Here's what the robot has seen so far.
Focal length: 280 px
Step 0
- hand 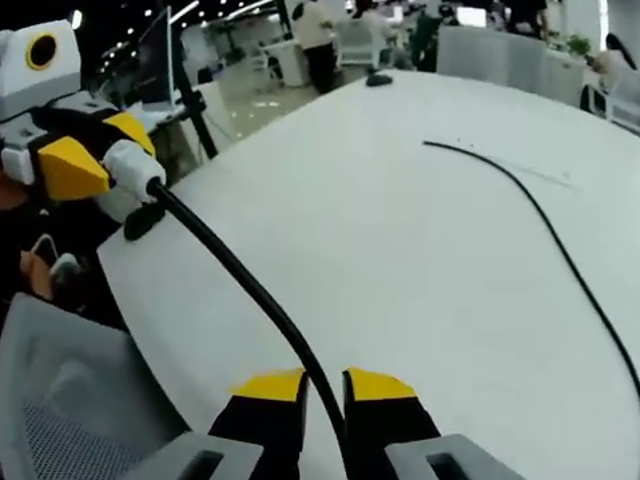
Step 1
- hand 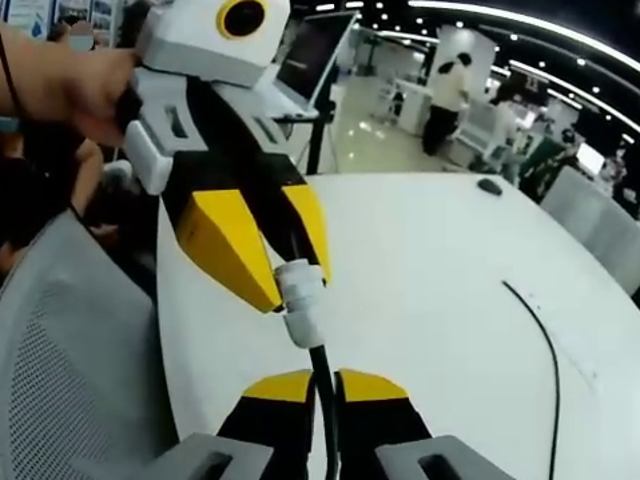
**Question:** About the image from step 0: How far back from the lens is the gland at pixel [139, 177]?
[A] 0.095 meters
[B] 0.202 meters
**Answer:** [A]

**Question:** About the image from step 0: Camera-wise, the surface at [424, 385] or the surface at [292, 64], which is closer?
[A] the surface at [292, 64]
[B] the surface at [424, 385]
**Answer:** [B]

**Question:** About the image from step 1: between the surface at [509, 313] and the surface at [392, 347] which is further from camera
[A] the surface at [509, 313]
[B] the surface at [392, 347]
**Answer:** [A]

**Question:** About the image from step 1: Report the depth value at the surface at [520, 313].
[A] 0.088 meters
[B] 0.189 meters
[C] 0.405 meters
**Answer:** [C]

